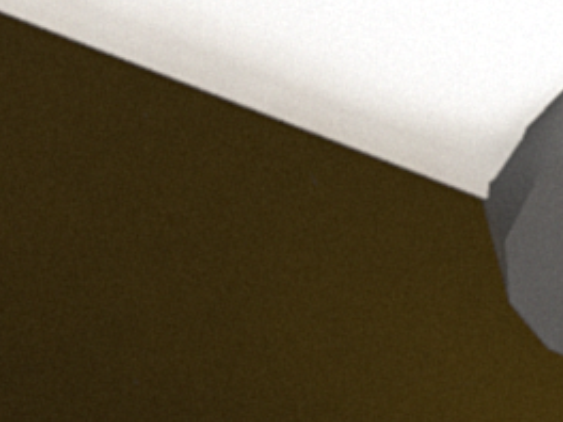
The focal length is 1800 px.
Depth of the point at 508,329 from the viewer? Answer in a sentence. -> The camera sees the point at 508,329 at a depth of 1023 mm.
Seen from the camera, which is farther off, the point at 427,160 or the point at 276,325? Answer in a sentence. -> Between the point at 427,160 and the point at 276,325, the greater distance from the camera belongs to the point at 276,325.
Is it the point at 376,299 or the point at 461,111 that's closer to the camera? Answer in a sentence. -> Of the point at 461,111 and the point at 376,299, the one nearer the lens is the point at 461,111.
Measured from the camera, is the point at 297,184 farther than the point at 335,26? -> yes
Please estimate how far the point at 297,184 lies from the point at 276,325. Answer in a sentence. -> The vector from the point at 297,184 to the point at 276,325 has a length of 126 mm.
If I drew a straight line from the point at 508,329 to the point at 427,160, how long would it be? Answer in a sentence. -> The distance of the point at 508,329 from the point at 427,160 is about 528 mm.
